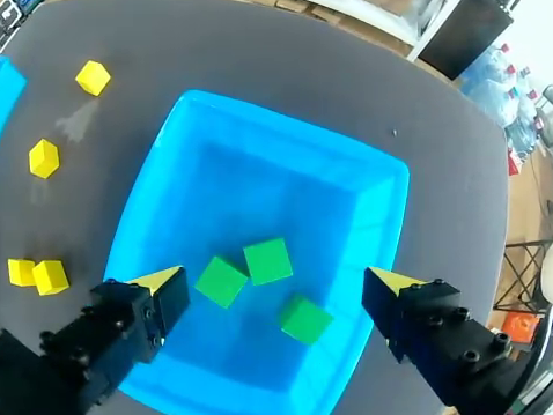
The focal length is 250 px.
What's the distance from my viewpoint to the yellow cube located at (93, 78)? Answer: Roughly 20 centimetres
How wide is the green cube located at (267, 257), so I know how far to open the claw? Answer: Roughly 3 centimetres
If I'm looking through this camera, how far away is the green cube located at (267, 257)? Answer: Roughly 16 centimetres
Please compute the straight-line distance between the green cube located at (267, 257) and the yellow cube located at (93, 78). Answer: Roughly 28 centimetres
